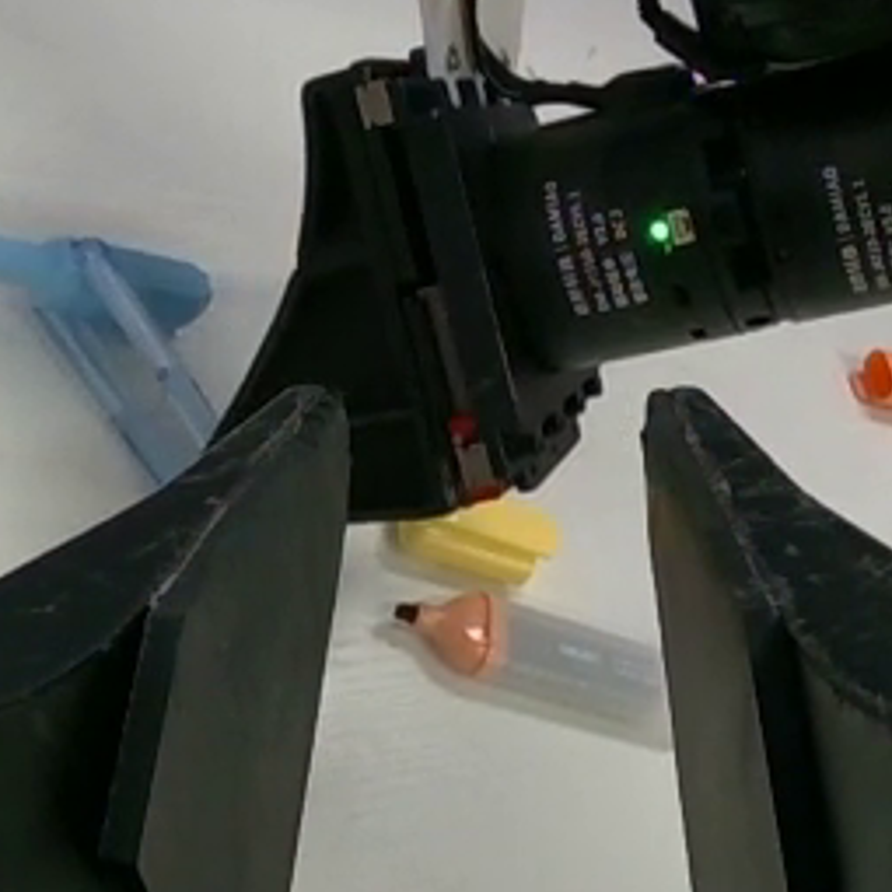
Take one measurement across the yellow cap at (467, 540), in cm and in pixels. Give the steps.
Physical size ≈ 4.7 cm
Endpoints: (397, 540), (557, 540)
Size in pixels = 557 - 397 = 160 px
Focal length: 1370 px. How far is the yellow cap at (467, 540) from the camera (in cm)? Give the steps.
Distance from the camera = focal length × physical size / size in pixels = 1370 × 4.7 / 160 = 40.2 cm
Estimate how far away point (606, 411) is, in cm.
46.6
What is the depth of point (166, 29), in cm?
44.8
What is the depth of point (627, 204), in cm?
26.9
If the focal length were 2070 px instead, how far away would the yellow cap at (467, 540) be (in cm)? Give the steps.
Distance from the camera = focal length × physical size / size in pixels = 2070 × 4.7 / 160 = 60.8 cm
